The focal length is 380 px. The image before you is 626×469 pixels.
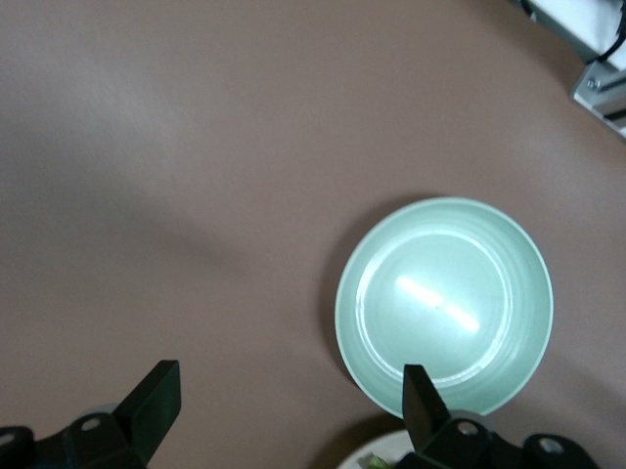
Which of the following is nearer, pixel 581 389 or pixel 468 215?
pixel 468 215

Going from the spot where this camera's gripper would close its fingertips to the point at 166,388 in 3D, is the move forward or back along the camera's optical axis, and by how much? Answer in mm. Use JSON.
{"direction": "back", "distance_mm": 27}

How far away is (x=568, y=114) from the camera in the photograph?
0.36 meters

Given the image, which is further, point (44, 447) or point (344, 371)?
point (344, 371)

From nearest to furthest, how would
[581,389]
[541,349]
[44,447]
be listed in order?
[44,447] → [541,349] → [581,389]

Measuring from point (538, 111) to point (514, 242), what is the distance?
0.425 ft

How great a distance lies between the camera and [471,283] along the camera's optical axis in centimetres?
34.8

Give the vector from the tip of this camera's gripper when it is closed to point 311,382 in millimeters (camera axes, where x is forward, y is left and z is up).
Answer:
(178, -6, -68)

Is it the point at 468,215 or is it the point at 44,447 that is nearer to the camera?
the point at 44,447

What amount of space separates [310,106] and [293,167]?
0.182 feet

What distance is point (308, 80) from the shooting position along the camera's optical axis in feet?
1.09

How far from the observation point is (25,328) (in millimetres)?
311

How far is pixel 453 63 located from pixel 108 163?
1.040 ft

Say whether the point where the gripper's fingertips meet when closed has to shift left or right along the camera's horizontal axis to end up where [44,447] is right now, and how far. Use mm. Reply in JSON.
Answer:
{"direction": "left", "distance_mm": 63}

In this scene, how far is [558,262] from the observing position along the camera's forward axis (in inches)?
14.38

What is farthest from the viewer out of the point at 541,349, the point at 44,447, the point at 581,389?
the point at 581,389

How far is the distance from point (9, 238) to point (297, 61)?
28.2 cm

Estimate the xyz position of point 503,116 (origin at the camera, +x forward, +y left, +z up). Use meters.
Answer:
(0.354, -0.176, 0.115)

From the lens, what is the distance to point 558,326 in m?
0.37

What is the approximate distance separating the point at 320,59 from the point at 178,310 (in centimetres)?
25.2

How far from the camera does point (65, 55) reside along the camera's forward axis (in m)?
0.31

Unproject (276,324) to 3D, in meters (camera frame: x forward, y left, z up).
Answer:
(0.337, 0.035, -0.077)

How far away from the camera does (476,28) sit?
347mm

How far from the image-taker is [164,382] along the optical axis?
136mm

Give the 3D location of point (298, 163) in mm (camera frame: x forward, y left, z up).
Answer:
(333, 15, 66)

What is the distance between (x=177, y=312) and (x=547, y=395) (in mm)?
361

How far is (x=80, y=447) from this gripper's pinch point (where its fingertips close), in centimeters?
8.6
